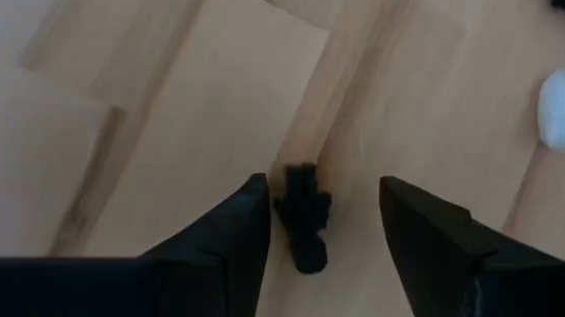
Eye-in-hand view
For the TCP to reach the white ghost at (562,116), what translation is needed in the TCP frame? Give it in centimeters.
8.5 cm right, 2.0 cm up, 2.0 cm forward
